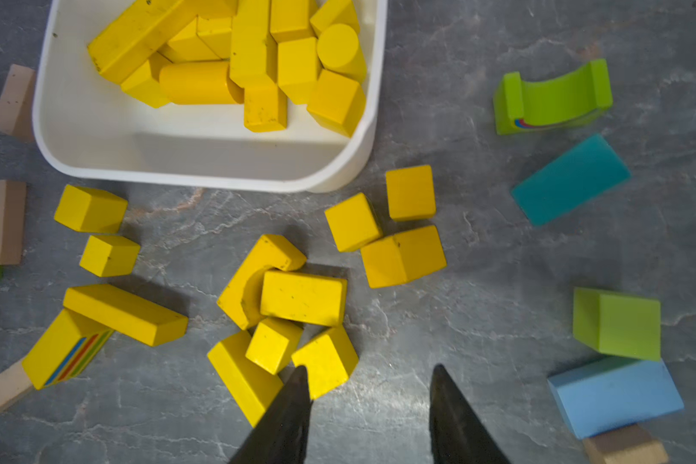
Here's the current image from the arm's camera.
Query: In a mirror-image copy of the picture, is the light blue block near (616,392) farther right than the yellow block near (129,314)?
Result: No.
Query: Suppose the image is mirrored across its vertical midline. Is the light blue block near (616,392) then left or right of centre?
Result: Left.
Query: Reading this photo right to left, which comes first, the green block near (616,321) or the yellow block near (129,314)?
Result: The green block.
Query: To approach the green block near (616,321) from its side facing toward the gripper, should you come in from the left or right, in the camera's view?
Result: Left.
